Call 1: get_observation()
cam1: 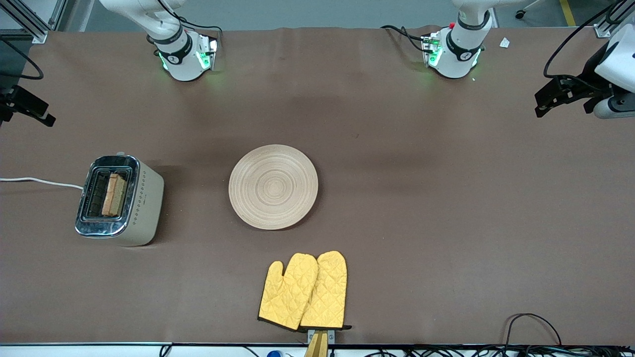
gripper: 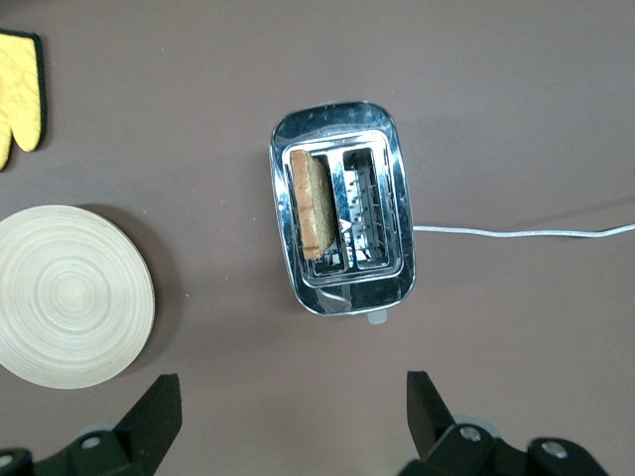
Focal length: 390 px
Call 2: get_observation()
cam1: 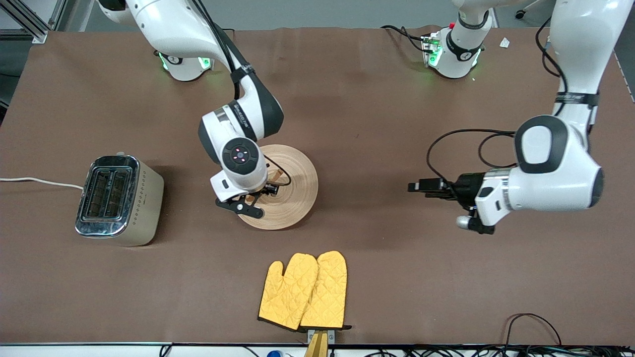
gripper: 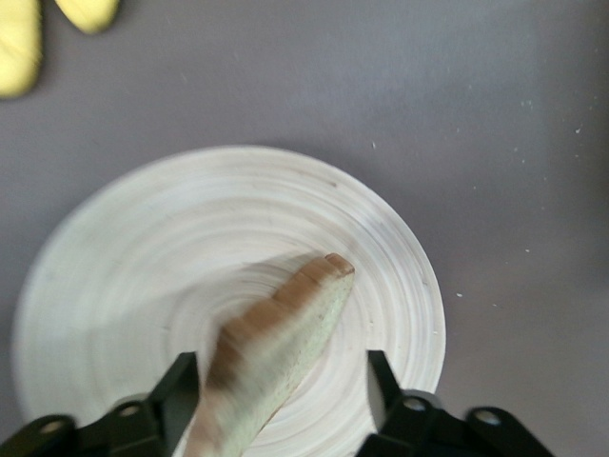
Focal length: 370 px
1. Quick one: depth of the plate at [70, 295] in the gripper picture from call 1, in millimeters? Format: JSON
{"value_mm": 632}
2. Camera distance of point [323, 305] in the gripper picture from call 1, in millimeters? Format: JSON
{"value_mm": 456}
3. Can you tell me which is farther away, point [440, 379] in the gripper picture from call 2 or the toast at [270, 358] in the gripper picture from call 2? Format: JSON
{"value": "point [440, 379] in the gripper picture from call 2"}
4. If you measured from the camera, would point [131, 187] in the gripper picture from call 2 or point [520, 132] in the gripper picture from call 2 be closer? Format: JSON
{"value": "point [131, 187] in the gripper picture from call 2"}
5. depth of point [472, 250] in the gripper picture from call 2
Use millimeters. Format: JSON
{"value_mm": 319}
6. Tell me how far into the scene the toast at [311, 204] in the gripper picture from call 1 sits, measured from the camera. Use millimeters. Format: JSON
{"value_mm": 357}
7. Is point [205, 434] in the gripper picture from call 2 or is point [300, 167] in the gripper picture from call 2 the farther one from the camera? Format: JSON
{"value": "point [300, 167] in the gripper picture from call 2"}
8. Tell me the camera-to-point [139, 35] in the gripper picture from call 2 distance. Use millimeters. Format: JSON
{"value_mm": 246}
